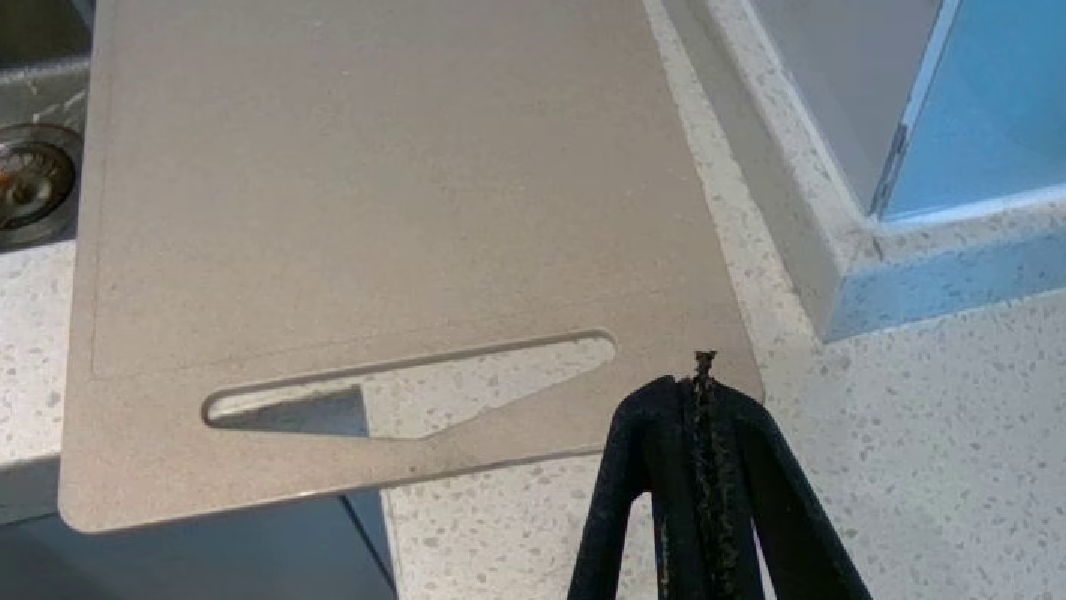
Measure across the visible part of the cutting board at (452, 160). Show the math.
Actual size ≈ 24.9 cm
Edges: (80, 221), (680, 124)
Size in the image = √((680 - 80)² + (221 - 124)²) = 608 px
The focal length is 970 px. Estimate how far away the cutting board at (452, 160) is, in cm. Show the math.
Depth = focal length × actual size / size in the image = 970 × 24.9 / 608 = 39.7 cm
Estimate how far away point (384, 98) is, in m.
0.42
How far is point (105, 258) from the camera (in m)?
0.38
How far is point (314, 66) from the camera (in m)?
0.43
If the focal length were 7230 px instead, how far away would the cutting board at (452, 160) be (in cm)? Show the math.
Depth = focal length × actual size / size in the image = 7230 × 24.9 / 608 = 296.1 cm
